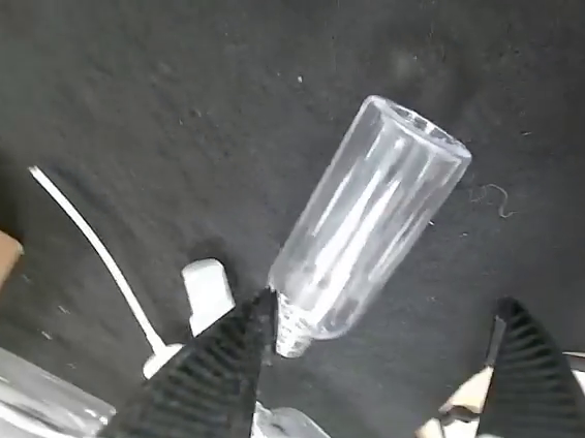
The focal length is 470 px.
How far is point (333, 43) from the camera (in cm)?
16.6
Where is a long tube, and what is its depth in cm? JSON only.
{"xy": [101, 251], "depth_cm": 20.8}
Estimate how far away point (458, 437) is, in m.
0.252
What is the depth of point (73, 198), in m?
0.200
